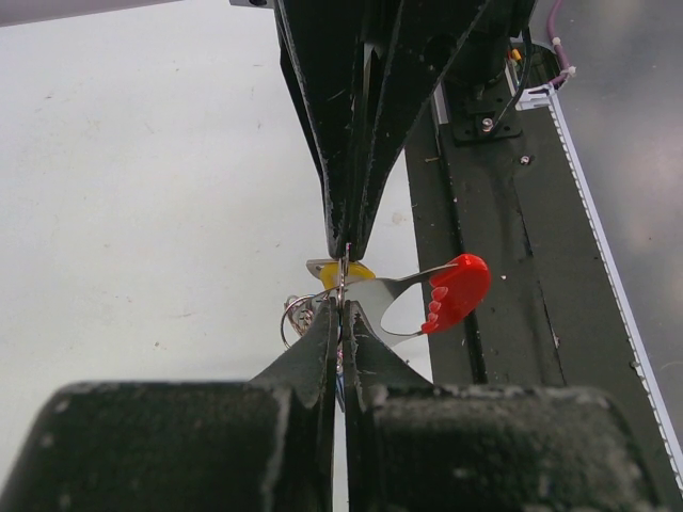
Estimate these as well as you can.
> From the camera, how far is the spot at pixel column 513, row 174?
It's 41.6 centimeters away.
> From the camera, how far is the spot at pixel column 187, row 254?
It's 42.7 centimeters away.
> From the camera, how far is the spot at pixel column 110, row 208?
It's 46.5 centimeters away.
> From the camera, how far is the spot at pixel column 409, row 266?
It's 39.5 centimeters away.
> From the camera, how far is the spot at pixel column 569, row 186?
It's 40.3 centimeters away.
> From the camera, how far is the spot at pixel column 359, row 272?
It's 16.6 centimeters away.
